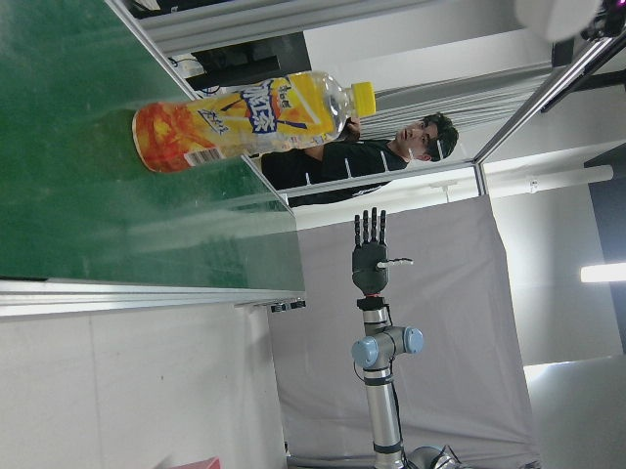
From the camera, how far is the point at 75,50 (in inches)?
12.75

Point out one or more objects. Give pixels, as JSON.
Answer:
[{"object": "seated person", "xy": [392, 148]}]

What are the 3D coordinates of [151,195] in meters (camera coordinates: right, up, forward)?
(-0.149, 0.035, 0.412)

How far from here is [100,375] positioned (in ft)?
2.06

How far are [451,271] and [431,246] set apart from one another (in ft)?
0.39

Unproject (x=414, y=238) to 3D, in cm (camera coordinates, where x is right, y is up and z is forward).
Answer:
(39.2, -1.7, 177.3)

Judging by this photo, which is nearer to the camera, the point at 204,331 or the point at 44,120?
the point at 44,120

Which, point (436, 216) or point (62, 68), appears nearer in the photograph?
point (62, 68)

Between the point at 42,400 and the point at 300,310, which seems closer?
the point at 42,400

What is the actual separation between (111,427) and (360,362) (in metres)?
0.51

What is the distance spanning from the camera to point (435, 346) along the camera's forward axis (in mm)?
1706

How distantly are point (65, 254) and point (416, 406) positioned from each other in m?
1.63

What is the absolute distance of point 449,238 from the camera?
175.3 centimetres

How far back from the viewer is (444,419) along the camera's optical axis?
1667 mm

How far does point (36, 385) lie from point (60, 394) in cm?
4.2

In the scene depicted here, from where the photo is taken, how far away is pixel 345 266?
1.80 m

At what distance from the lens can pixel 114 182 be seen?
13.72 inches

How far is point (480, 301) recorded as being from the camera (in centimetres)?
170.6
